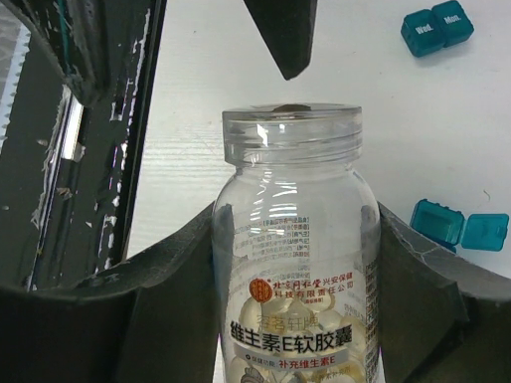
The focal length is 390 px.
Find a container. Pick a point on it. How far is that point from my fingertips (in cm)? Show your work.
Where the fingertips would meet: at (299, 207), depth ~ 14.9 cm
Container: at (296, 214), depth ~ 9.5 cm
Ahead = object depth - fingertip depth = 9.5 - 14.9 = -5.4 cm
Right of the fingertips ~ 0.0 cm
Down from the fingertips ~ -0.4 cm
Total distance = sqrt(ahead**2 + right**2 + down**2) = sqrt((-5.4)**2 + 0.0**2 + (-0.4)**2) = 5.4 cm
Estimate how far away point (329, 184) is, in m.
0.098
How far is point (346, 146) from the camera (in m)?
0.100
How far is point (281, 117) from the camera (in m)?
0.092
